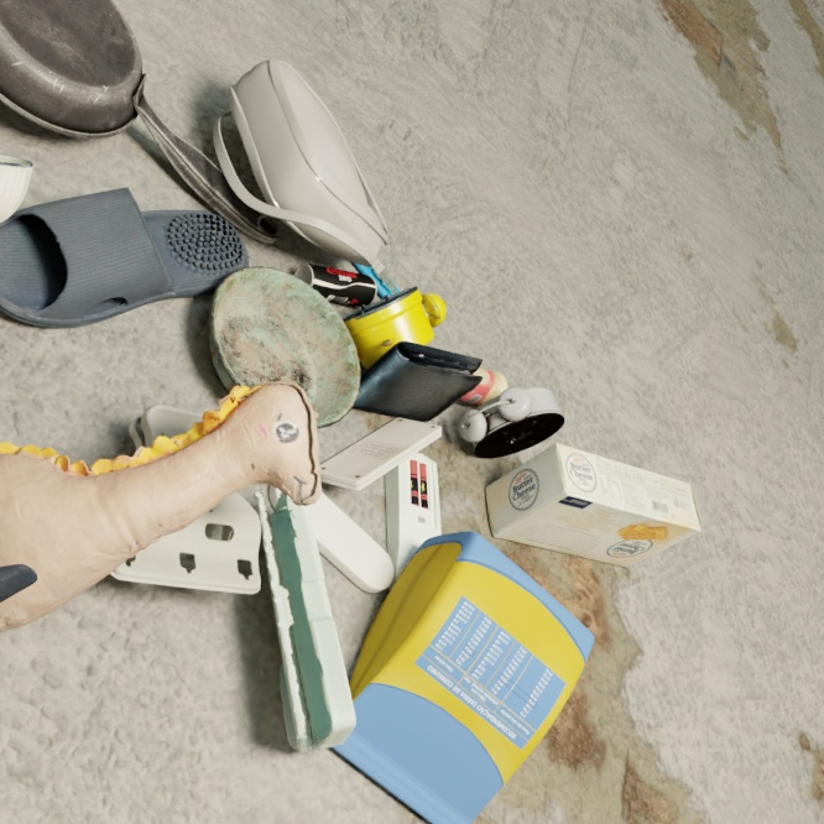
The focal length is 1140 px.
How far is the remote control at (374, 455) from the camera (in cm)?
102.2
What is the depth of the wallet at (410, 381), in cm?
105.8
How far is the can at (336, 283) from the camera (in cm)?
108.8
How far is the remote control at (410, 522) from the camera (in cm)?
103.1
